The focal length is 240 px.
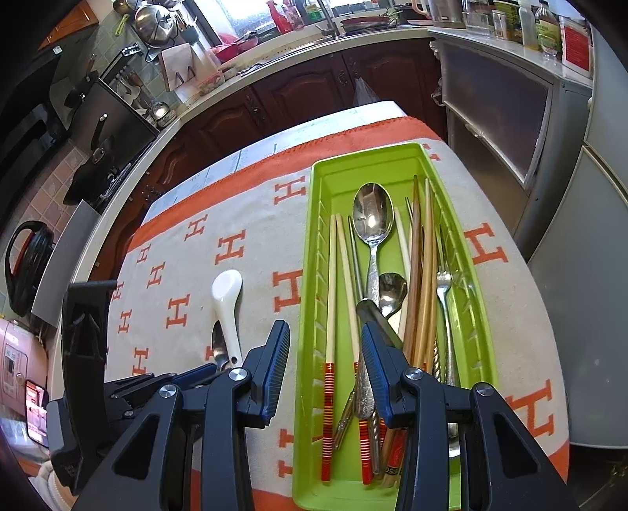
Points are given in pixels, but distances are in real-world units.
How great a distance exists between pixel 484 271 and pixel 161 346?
0.378 metres

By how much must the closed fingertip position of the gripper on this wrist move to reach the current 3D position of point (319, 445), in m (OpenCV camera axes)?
(-0.004, 0.085, 0.005)

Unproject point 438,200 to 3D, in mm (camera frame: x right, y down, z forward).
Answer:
(100, -61, 188)

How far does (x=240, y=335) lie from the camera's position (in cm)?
22.4

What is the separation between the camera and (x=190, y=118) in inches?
30.83

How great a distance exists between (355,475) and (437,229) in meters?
0.214

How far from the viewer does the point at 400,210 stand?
9.09 inches

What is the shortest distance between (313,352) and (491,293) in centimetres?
15.0

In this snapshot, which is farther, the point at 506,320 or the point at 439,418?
the point at 506,320

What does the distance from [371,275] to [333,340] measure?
6.1cm

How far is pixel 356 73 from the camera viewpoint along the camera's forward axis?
27.52 inches

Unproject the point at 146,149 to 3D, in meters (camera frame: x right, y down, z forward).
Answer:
(-0.714, -0.484, 0.675)

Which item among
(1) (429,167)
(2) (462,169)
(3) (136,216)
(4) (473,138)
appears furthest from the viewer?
(4) (473,138)

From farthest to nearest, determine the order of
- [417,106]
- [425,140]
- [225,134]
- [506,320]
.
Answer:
[225,134] → [417,106] → [425,140] → [506,320]

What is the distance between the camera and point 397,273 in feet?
0.608

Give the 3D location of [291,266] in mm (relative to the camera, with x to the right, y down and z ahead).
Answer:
(-34, -4, 245)

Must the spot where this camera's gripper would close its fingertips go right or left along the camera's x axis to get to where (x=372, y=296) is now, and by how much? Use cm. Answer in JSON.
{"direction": "right", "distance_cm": 3.6}

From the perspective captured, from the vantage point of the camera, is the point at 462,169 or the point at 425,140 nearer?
the point at 462,169

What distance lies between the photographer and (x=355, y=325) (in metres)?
0.181

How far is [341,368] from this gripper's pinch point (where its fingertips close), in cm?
6.2

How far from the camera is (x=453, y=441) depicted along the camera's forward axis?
11.2cm

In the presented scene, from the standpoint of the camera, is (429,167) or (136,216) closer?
(429,167)

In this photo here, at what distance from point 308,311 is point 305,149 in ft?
0.967

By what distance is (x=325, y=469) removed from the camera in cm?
12.6

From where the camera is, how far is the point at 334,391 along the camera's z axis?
167mm

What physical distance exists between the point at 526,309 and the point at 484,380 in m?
0.086

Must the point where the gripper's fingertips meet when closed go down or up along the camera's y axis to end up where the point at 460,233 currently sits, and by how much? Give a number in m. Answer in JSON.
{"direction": "up", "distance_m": 0.062}
